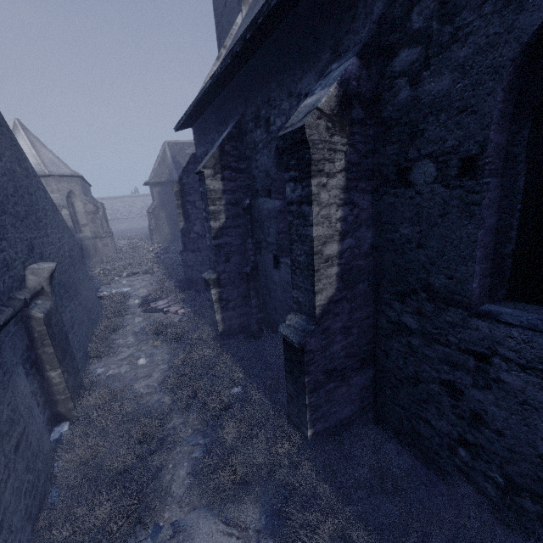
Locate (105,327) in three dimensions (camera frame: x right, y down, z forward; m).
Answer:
(-6.23, 2.12, 10.20)

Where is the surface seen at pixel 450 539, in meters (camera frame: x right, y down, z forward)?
(1.96, 2.94, 2.98)

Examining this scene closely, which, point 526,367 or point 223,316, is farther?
point 223,316

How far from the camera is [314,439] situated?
14.1 ft

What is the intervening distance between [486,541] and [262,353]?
16.4 ft

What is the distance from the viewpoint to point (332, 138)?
3.44 m

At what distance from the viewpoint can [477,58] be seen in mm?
2570

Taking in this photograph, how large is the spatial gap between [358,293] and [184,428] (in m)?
4.21

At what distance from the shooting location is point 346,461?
3863mm

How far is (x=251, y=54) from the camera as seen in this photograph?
582cm

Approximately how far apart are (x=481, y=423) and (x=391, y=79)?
4.31 m

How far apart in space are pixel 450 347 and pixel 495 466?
1.43 metres

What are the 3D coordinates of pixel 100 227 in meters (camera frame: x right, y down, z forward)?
(-15.46, -3.95, 24.55)

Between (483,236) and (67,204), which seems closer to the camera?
(483,236)

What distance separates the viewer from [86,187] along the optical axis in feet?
90.2

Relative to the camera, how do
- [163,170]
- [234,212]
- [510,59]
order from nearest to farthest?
[510,59] < [234,212] < [163,170]

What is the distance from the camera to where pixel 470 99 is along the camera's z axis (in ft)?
8.80

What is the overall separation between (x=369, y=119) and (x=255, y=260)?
4.98m

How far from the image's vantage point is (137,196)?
259 ft

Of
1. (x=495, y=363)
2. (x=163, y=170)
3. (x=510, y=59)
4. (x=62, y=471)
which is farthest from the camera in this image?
(x=163, y=170)

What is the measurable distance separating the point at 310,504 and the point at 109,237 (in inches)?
1065

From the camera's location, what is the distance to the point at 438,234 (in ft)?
10.6

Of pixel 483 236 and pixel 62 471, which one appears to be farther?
pixel 62 471
